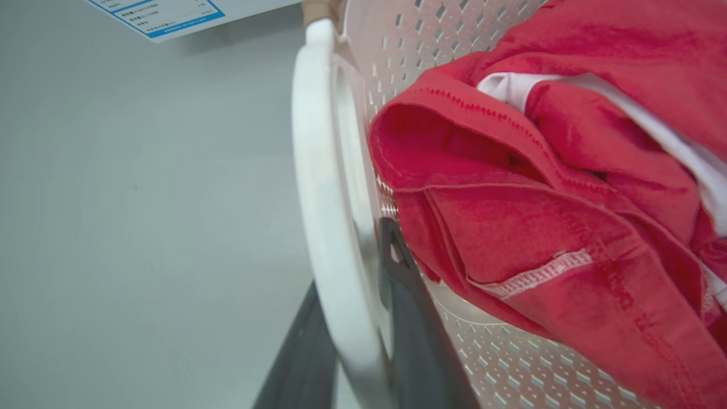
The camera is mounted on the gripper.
Does the blue-bordered white label at (160, 10) appear closer to the camera than pixel (200, 212) in this picture?
Yes.
Range to pixel (44, 208)? Use a full sentence.
Pixel (44, 208) sits 29 cm from the camera.
What's the as-the-crow-flies distance from pixel (288, 28) to the blue-bordered white label at (160, 10)? Use a full sentence.
A string stretched from pixel (288, 28) to the blue-bordered white label at (160, 10) would measure 10 cm.
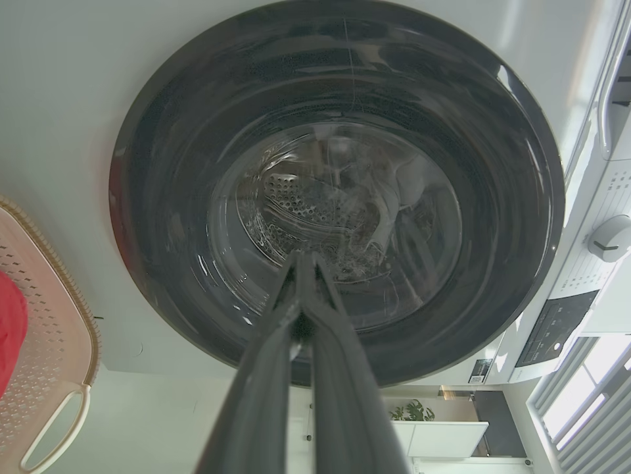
Does pixel (187, 396) appear closer to the camera than the basket at (48, 295) in this picture?
No.
Range to pixel (174, 185)? Use a full sentence.
Pixel (174, 185) sits 34 cm from the camera.
What's the as-the-crow-flies distance from pixel (484, 53) to the basket at (48, 295)? Use a full sentence.
A string stretched from pixel (484, 53) to the basket at (48, 295) would measure 54 cm.
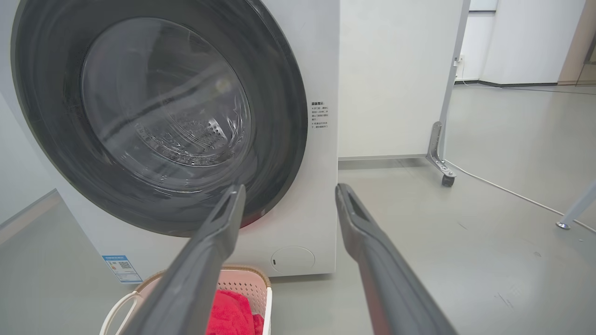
Does the basket at (242, 281) appear closer to the camera than pixel (281, 126) in this picture?
No.
Range to pixel (105, 119)? Use a full sentence.
Pixel (105, 119) sits 42 cm from the camera.
What's the as-the-crow-flies distance from the basket at (242, 281) to pixel (162, 217)? Use a full sentence.
A string stretched from the basket at (242, 281) to pixel (162, 217) would measure 23 cm.
